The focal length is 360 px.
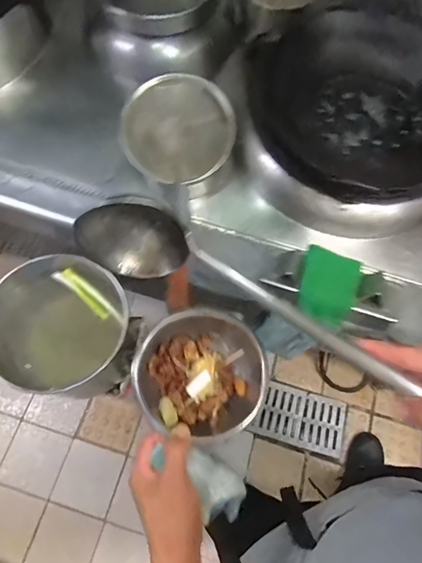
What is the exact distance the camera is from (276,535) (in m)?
0.481

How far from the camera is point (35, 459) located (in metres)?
1.238

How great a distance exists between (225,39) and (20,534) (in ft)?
5.285

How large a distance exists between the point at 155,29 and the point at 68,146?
38.7 centimetres

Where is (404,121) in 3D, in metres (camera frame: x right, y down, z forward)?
(0.438, -0.363, 0.811)

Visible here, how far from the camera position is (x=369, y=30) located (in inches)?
30.84

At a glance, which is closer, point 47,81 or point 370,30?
point 370,30

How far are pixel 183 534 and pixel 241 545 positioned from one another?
1.311 ft

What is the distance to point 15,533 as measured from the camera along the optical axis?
3.784 feet

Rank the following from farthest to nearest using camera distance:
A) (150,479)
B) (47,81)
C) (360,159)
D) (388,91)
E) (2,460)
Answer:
(2,460)
(47,81)
(388,91)
(360,159)
(150,479)

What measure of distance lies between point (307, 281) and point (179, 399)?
13.34 inches

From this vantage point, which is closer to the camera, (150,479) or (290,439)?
(150,479)

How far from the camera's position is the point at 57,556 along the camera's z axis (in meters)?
1.131

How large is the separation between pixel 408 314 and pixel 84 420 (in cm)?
110.9

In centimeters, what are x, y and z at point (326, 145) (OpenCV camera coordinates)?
(23.9, -28.1, 74.1)

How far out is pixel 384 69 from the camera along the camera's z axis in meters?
0.785

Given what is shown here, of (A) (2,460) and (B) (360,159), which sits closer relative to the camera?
(B) (360,159)

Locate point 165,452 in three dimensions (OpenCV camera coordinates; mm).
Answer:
(-51, 194, 407)

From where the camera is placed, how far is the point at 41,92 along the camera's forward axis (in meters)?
0.890

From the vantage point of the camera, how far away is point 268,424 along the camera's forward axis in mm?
1324

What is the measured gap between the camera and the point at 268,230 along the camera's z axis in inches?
32.97

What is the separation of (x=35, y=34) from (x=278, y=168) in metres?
0.748

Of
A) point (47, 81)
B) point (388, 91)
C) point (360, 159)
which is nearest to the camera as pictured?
point (360, 159)
